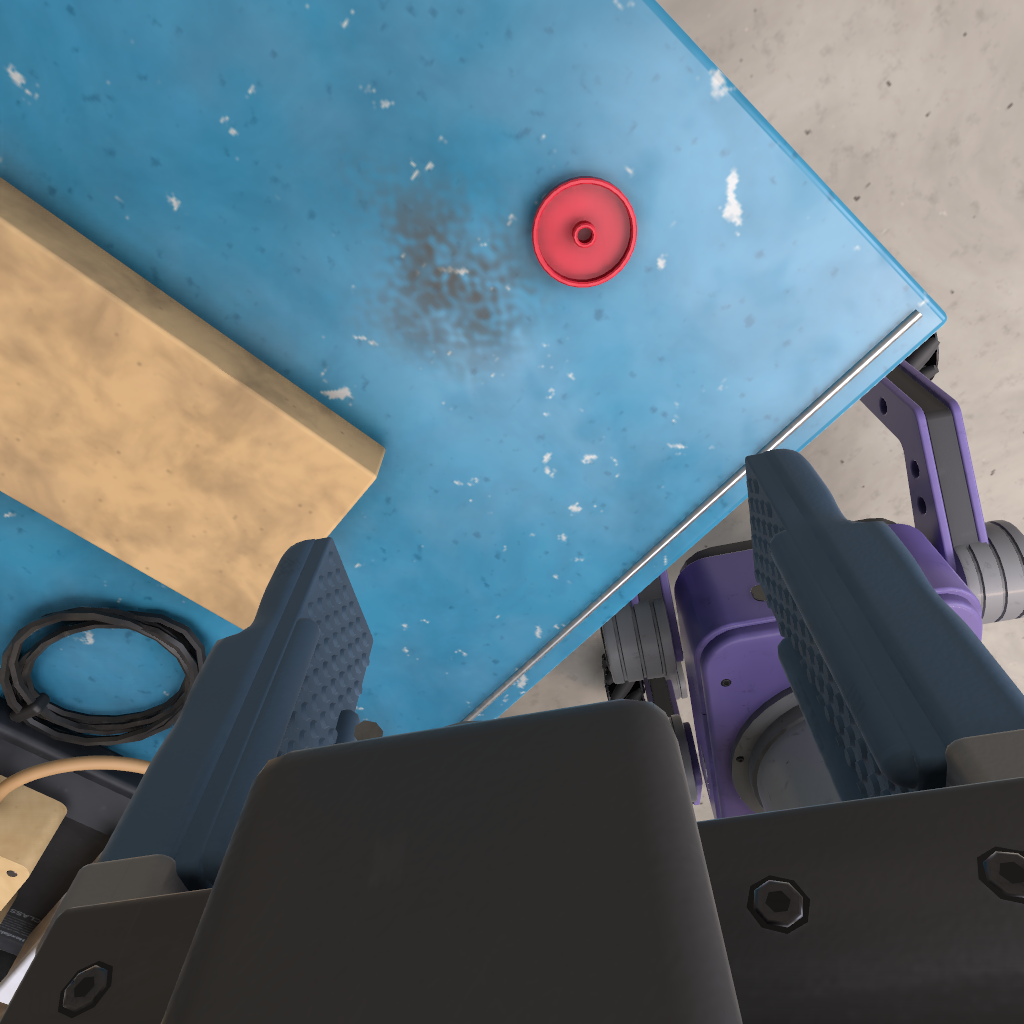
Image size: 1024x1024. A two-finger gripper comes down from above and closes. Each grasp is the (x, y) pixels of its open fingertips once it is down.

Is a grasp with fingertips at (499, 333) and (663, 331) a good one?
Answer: No

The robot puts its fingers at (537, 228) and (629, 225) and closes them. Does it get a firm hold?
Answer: No

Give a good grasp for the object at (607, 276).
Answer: [[510, 265], [660, 197]]

